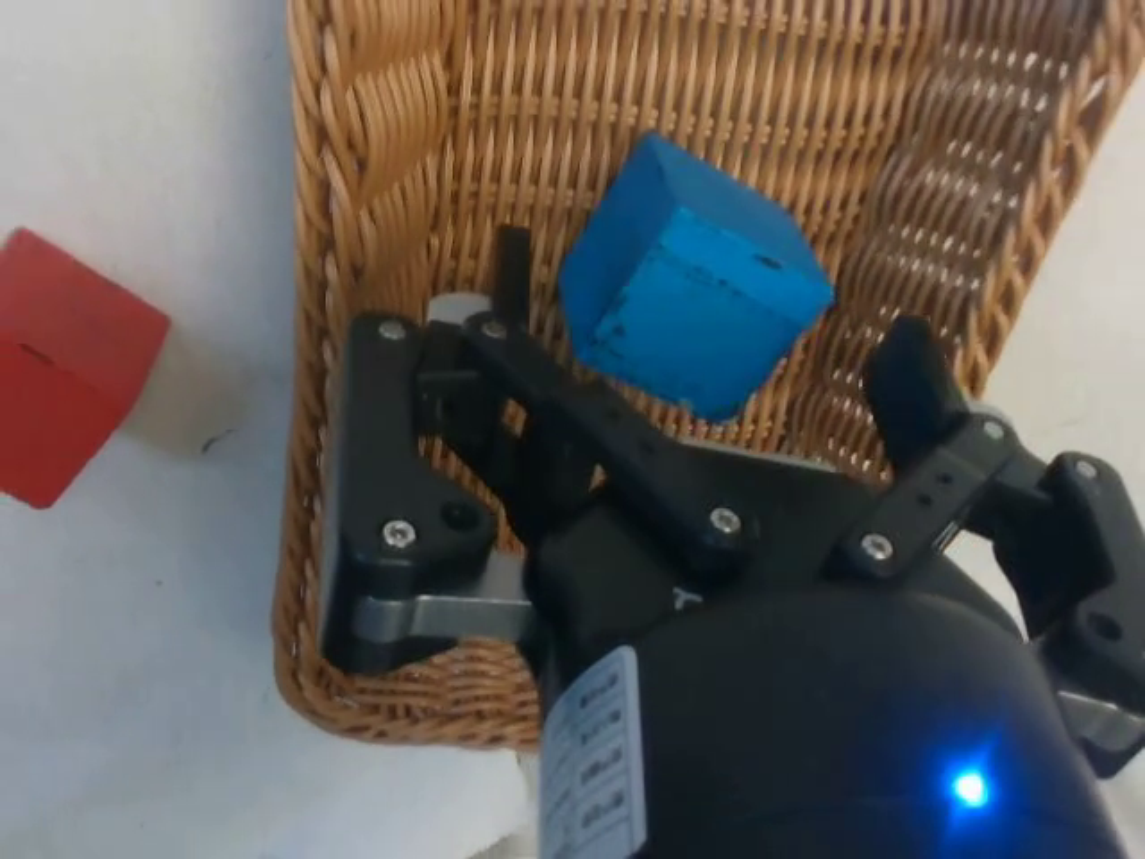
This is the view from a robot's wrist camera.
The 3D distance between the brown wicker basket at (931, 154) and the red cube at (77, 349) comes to 10 inches.
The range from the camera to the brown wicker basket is 12 inches.
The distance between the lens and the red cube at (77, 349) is 12 inches.
